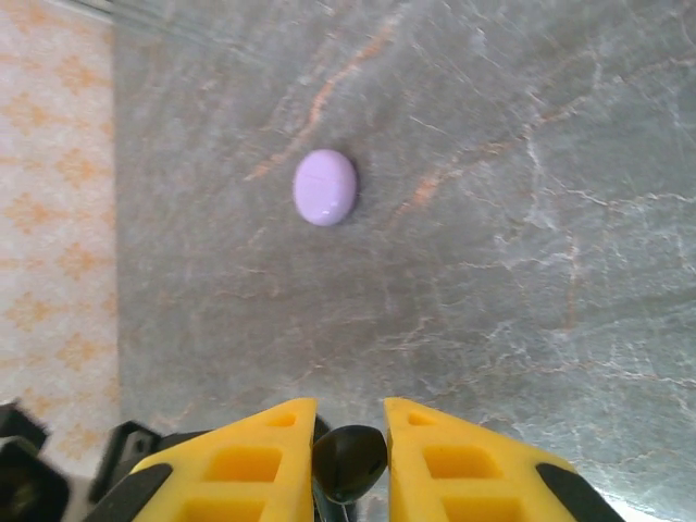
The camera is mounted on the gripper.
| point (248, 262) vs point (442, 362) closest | point (442, 362) |
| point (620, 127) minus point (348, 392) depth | -114 millimetres |
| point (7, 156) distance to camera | 592 millimetres |
